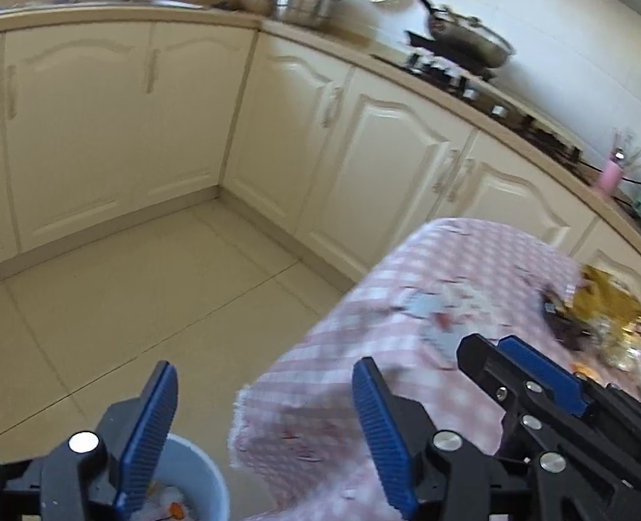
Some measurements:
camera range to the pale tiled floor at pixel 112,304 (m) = 0.988
